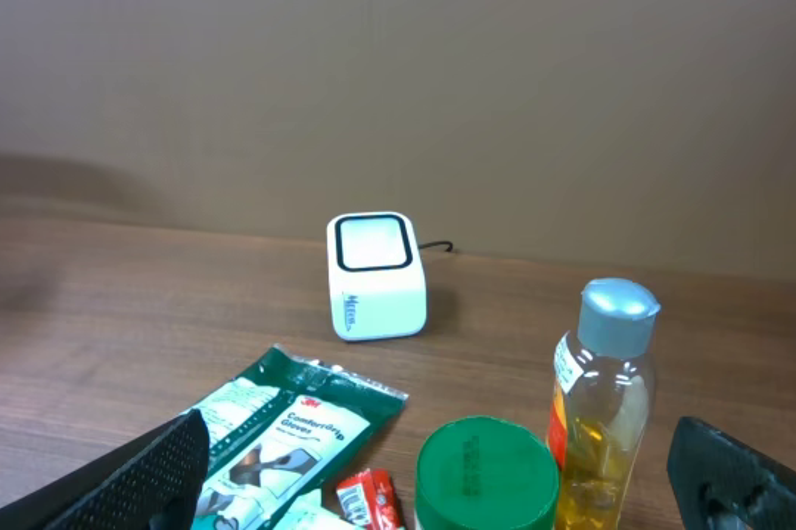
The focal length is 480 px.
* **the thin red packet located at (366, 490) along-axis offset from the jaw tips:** 14 centimetres
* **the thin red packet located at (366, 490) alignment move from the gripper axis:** 5 centimetres to the left / 18 centimetres down
